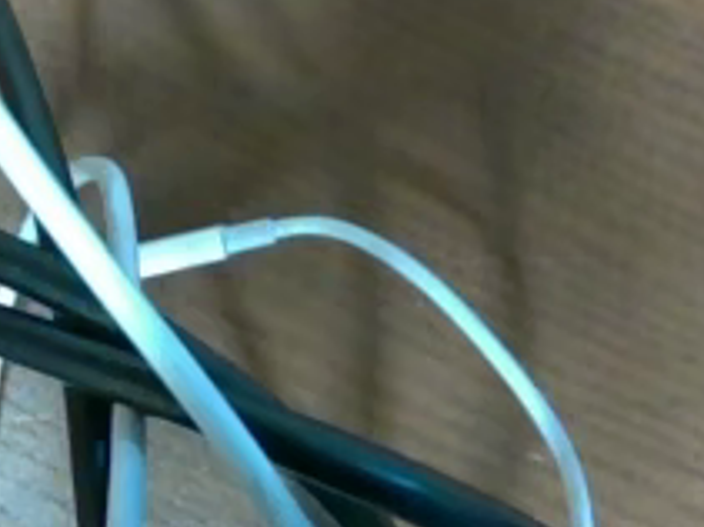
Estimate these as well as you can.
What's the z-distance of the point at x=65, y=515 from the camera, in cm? It's about 18.0 centimeters away.
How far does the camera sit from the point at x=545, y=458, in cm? Approximately 20.0 centimeters.
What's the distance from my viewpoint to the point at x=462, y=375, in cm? Somewhere near 19.7 centimeters.
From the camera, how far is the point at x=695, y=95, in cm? I'd say 20.9 centimeters.
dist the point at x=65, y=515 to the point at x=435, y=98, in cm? Roughly 9.7 centimeters in a straight line.
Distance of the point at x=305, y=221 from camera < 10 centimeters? no
